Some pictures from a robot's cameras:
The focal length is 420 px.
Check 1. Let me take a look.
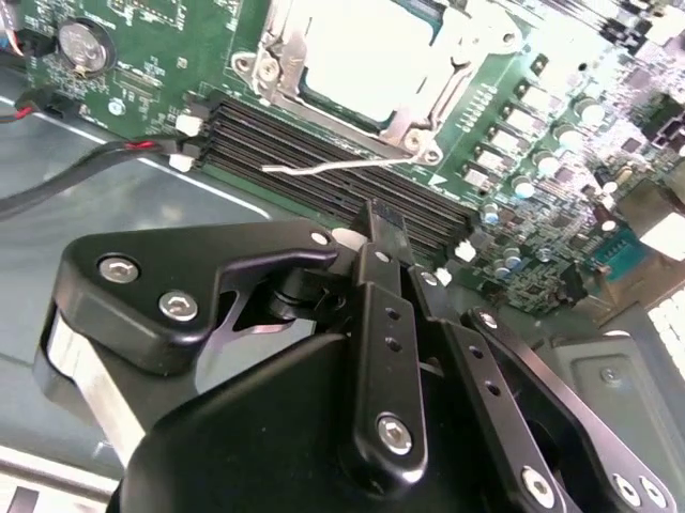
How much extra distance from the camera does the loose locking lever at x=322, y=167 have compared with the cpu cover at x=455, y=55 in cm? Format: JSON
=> {"estimate_cm": 4.3}
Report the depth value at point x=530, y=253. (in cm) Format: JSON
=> {"estimate_cm": 22.6}
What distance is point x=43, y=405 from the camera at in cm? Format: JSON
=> {"estimate_cm": 12.5}
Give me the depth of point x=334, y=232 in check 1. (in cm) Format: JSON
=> {"estimate_cm": 13.6}
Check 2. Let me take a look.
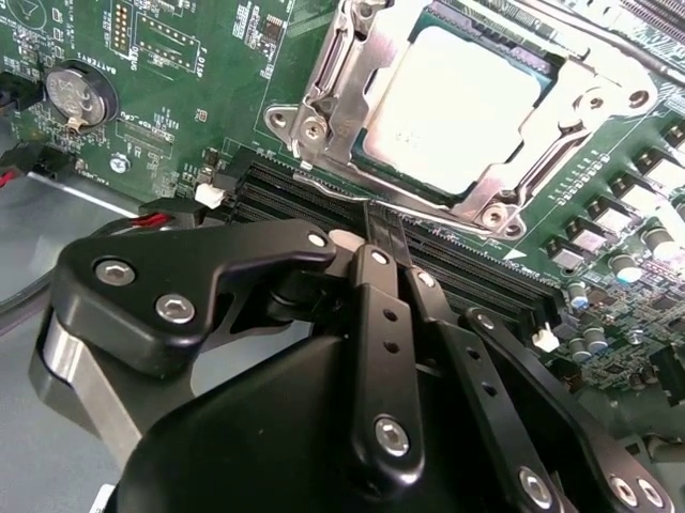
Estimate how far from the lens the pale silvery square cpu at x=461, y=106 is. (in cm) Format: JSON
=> {"estimate_cm": 12.3}
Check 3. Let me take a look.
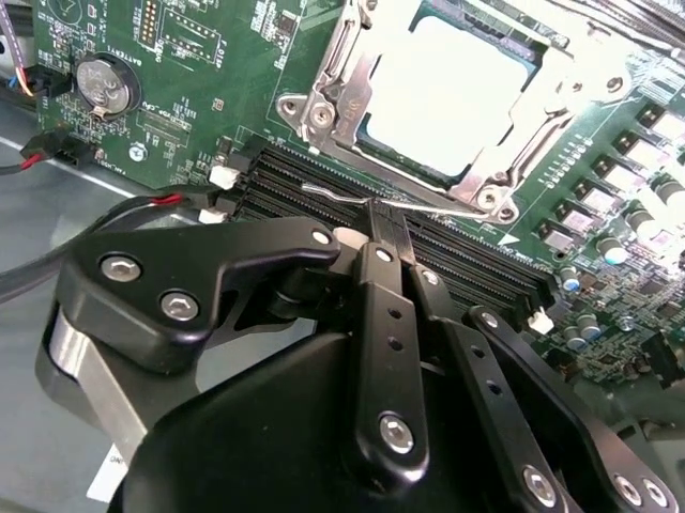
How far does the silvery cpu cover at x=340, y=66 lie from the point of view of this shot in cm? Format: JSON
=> {"estimate_cm": 13.9}
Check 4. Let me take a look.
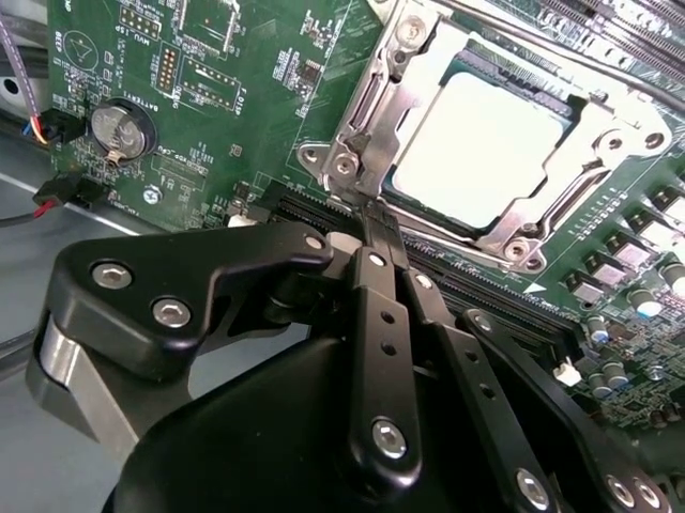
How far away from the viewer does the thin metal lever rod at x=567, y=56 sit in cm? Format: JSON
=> {"estimate_cm": 11.8}
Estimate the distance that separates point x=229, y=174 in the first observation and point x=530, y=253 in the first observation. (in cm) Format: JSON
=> {"estimate_cm": 16.4}
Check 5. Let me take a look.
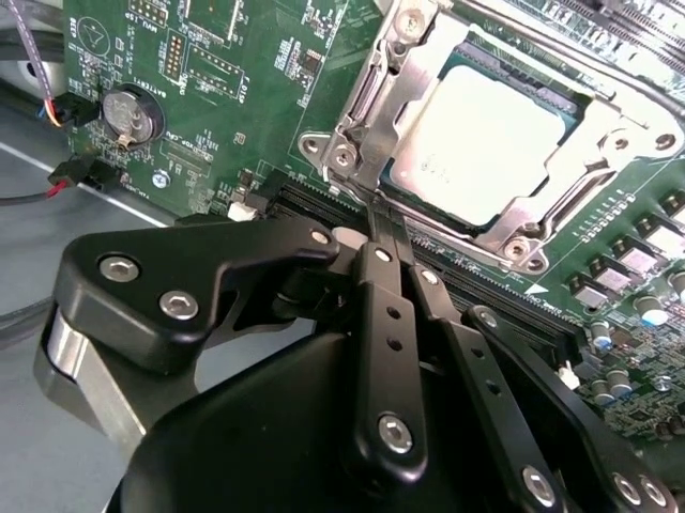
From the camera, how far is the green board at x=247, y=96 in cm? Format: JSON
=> {"estimate_cm": 14.6}
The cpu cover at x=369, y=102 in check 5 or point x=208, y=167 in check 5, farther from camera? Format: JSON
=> {"estimate": "point x=208, y=167 in check 5"}
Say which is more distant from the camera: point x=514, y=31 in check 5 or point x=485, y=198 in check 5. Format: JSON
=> {"estimate": "point x=485, y=198 in check 5"}
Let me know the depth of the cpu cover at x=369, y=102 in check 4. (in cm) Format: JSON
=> {"estimate_cm": 13.0}
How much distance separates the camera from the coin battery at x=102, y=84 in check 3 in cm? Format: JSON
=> {"estimate_cm": 15.5}
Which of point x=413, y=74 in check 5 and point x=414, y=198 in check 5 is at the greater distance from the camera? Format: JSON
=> {"estimate": "point x=414, y=198 in check 5"}
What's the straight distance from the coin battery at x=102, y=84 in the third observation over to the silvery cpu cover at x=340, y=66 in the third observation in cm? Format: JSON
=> {"estimate_cm": 9.0}
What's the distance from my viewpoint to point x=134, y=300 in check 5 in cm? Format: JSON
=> {"estimate_cm": 6.9}
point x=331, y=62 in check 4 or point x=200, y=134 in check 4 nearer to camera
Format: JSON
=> {"estimate": "point x=331, y=62 in check 4"}
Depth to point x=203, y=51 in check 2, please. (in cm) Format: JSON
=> {"estimate_cm": 13.2}
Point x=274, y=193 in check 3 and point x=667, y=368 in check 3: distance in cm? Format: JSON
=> {"estimate_cm": 18.7}
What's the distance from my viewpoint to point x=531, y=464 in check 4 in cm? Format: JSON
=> {"estimate_cm": 7.0}
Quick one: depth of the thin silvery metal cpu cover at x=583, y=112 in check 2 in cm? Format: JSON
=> {"estimate_cm": 12.0}
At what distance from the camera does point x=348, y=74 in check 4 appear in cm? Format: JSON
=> {"estimate_cm": 13.2}
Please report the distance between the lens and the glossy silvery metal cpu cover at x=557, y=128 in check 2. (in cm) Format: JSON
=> {"estimate_cm": 12.5}
